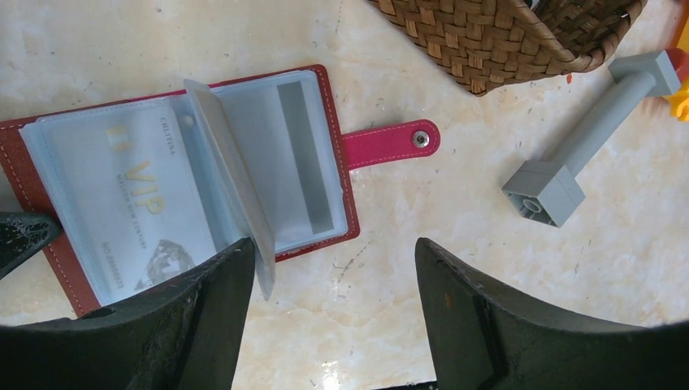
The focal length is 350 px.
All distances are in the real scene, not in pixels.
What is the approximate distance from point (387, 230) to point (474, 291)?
13.8cm

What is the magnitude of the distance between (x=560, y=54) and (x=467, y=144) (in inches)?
3.53

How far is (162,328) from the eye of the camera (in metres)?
0.071

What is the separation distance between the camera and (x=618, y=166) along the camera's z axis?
0.279m

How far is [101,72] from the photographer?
0.168 metres

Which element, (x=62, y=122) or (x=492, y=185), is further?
(x=492, y=185)

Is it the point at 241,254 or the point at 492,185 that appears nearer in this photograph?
the point at 241,254

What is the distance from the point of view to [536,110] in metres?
0.246

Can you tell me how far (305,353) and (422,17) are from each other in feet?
0.689

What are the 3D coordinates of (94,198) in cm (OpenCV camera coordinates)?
(-12.1, 0.1, 16.8)

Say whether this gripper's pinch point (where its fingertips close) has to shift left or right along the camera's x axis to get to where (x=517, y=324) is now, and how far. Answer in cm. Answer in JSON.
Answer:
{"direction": "right", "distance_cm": 3.6}

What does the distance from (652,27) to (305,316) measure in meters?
0.332

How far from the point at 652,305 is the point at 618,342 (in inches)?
15.21

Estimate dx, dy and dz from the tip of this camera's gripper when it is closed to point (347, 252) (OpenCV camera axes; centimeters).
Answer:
(0.6, 1.4, 7.4)

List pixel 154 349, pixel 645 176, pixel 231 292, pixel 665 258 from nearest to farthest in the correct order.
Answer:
pixel 154 349 < pixel 231 292 < pixel 645 176 < pixel 665 258

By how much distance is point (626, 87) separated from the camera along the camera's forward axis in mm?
243

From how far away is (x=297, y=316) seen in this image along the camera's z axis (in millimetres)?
221

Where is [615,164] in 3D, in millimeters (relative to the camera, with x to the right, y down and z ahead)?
(217, -26, 278)

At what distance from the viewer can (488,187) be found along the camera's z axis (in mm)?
245

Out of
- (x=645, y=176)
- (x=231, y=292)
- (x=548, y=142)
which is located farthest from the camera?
(x=645, y=176)

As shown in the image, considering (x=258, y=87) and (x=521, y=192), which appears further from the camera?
(x=521, y=192)

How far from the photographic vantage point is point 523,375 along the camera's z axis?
6.3 centimetres

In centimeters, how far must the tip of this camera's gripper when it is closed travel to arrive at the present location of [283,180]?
6.0

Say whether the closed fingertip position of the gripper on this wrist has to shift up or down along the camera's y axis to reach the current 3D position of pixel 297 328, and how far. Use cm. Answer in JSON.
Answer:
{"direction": "down", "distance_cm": 6.3}

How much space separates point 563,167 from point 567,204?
2.5 centimetres

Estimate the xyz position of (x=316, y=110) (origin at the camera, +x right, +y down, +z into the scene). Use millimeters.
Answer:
(-15, -47, 189)

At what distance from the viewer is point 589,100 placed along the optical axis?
0.848ft
